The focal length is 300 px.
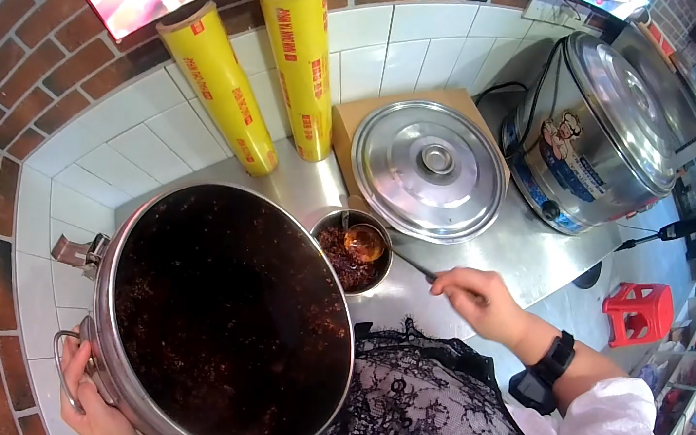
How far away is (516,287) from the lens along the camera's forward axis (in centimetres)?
67.1

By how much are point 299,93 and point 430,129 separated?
0.308 meters

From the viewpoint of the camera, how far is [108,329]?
0.474 ft

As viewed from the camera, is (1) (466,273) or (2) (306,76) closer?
(1) (466,273)

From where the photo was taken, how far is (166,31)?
0.849ft

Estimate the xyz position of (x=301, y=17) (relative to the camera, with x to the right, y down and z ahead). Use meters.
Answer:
(-0.050, -0.256, 0.316)

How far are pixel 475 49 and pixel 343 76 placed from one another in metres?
0.340

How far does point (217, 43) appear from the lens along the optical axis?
31.8 centimetres

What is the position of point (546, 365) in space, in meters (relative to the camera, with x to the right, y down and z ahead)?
(0.236, 0.159, 0.257)

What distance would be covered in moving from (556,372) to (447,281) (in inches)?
7.13

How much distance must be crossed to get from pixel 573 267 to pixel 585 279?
1.011m

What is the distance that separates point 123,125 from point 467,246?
2.626 feet

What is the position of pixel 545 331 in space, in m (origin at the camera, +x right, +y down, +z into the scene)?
(0.245, 0.127, 0.287)

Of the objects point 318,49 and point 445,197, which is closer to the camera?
point 318,49

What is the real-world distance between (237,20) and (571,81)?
0.615 m

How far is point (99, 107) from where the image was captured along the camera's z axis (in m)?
0.363

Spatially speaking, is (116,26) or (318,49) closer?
(116,26)

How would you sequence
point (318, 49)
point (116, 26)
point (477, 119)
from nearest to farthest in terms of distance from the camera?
point (116, 26) < point (318, 49) < point (477, 119)

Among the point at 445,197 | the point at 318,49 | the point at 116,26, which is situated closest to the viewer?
the point at 116,26

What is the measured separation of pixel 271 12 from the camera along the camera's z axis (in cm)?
30.3

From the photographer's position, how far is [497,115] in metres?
0.786

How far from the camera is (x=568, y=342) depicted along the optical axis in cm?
26.3

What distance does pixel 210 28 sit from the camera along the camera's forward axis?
11.40 inches
